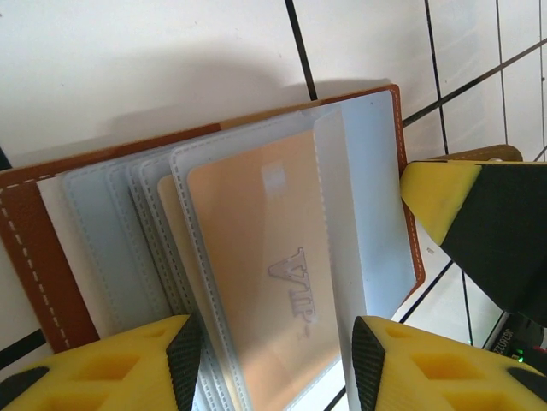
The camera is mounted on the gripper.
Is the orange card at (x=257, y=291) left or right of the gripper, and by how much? left by 0.5 cm
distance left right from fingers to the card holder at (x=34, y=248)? left by 5.4 cm
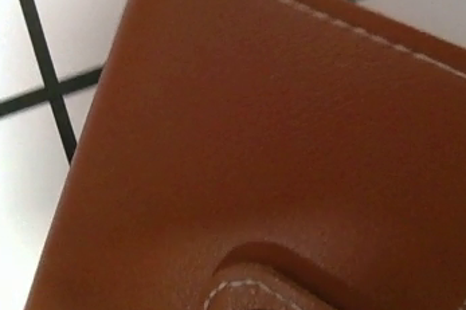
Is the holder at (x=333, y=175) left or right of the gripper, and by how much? right by 1.3 cm
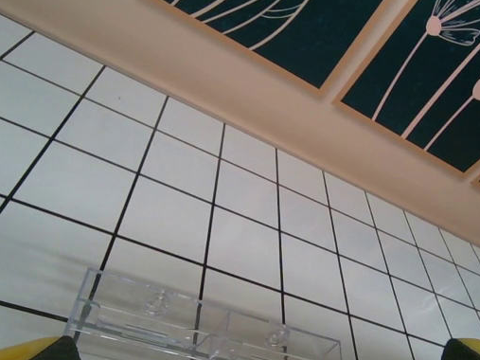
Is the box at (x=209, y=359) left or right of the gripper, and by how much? left by 4.4 cm
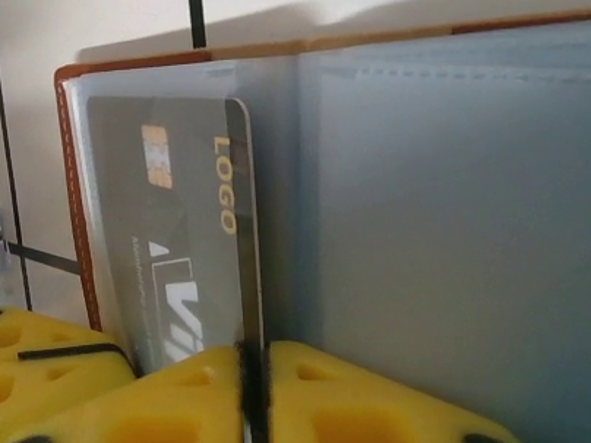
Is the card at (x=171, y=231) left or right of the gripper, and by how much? left by 1.6 cm
